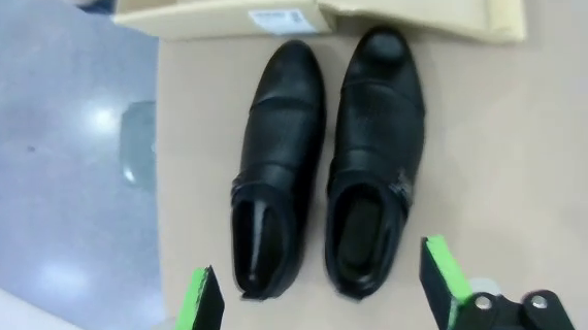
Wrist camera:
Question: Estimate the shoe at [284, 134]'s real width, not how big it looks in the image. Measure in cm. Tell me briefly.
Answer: From the image, the width of the shoe at [284, 134] is estimated at 7.3 centimetres.

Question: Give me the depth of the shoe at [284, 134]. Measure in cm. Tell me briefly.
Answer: Measured from the camera, the shoe at [284, 134] is 36.2 centimetres away.

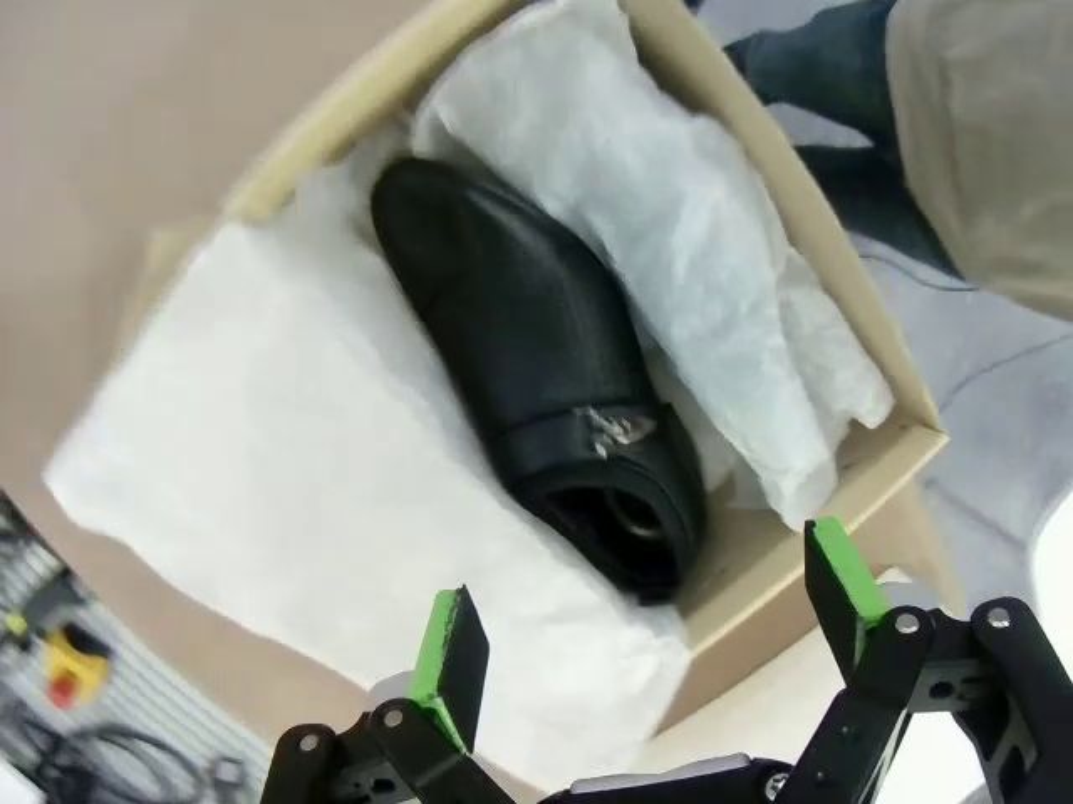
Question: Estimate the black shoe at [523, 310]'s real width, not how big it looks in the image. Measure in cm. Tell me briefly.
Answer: From the image, the width of the black shoe at [523, 310] is estimated at 9.2 centimetres.

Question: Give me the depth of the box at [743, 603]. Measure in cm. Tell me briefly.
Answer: Measured from the camera, the box at [743, 603] is 31.6 centimetres away.

